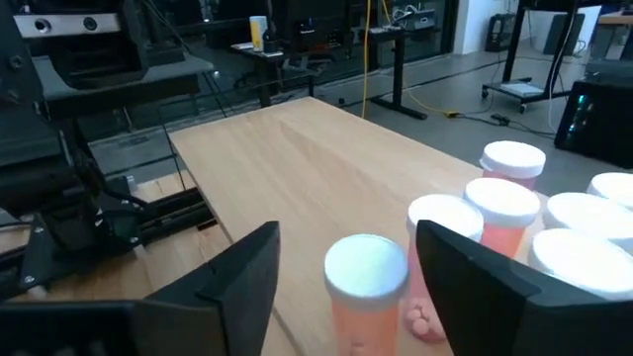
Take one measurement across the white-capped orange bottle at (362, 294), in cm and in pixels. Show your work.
Actual span: about 2.2 cm
Edges: (329, 294), (402, 294)
Span in the image = 402 - 329 = 73 px
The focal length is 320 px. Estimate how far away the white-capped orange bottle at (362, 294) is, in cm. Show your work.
Depth = focal length * actual span / span in the image = 320 * 2.2 / 73 = 9.6 cm
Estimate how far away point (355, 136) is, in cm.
32.6
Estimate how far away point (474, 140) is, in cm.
246.6
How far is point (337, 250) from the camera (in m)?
0.11
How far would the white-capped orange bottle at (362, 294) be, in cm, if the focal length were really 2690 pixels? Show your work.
Depth = focal length * actual span / span in the image = 2690 * 2.2 / 73 = 81.1 cm
